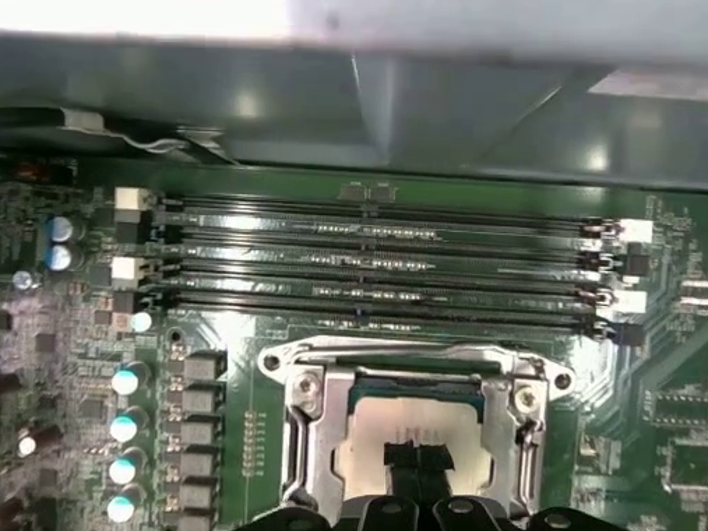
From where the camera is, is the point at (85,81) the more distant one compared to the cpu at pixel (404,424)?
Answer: nope
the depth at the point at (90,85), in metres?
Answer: 0.111m
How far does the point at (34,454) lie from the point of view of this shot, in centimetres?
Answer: 19.2cm
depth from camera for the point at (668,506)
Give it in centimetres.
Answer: 18.0cm
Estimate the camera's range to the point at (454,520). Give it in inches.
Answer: 4.3in
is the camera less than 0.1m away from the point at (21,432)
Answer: nope
